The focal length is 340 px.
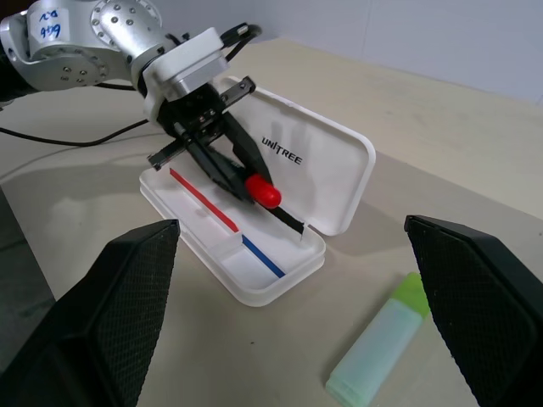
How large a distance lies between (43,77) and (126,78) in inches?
2.42

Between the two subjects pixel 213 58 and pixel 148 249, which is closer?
pixel 148 249

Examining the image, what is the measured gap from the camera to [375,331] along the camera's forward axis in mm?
218

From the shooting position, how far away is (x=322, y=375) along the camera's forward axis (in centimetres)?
20.4

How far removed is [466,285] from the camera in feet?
0.24

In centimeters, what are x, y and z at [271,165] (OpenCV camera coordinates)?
(0.5, -3.5, 31.6)

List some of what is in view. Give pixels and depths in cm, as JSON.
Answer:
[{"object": "red cap", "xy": [264, 193], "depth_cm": 27.1}]

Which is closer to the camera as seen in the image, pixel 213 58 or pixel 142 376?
pixel 142 376

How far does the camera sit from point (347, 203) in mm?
263

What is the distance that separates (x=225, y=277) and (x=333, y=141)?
0.14m

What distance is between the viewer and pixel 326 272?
26.9cm

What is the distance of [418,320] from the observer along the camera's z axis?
0.733 feet

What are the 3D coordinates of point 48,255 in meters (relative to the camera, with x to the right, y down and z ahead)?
(-0.179, 0.043, 0.271)

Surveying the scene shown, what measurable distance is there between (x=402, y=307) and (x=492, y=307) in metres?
0.18

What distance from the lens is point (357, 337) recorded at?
22.5 cm

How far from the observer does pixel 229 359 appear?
211mm

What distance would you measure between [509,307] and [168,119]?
25.4cm
